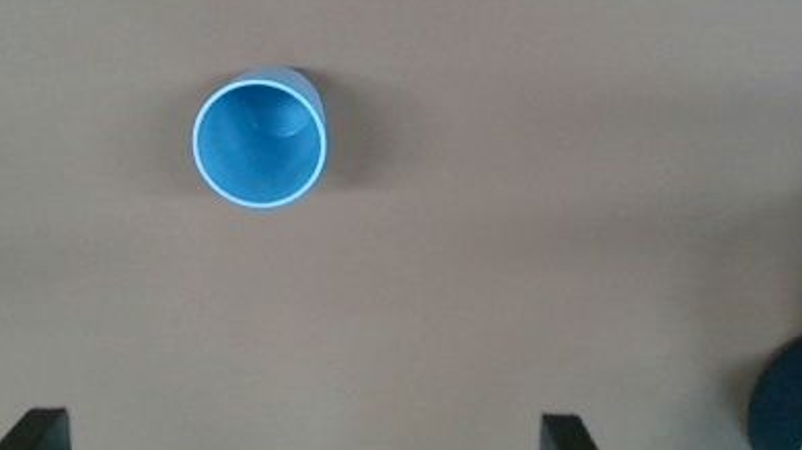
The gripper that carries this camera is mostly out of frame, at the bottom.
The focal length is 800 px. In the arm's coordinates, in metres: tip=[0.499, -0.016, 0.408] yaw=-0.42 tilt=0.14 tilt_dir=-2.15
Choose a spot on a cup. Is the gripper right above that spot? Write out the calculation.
Cup: pixel (262, 128)
Where the gripper would land: (356, 78)
Gap right in the picture: about -0.068 m
Gap up in the picture: about -0.035 m
Picture right, in the arm's axes = (cos(yaw), sin(yaw)) = (cos(-0.42), sin(-0.42)) = (0.913, -0.408)
Picture up, in the arm's axes = (-sin(yaw), cos(yaw)) = (0.408, 0.913)
Move = gap right * picture right + gap up * picture up = -0.068 * (0.913, -0.408) + (-0.035) * (0.408, 0.913) = (-0.076, -0.004) m
Target = tip + move = (0.499, -0.016) + (-0.076, -0.004) = (0.423, -0.020) m
Length of the move = sqrt((-0.076)^2 + (-0.004)^2) = 0.076 m
Lined up (within 0.02 m)? 0.076 >= 0.02, so no
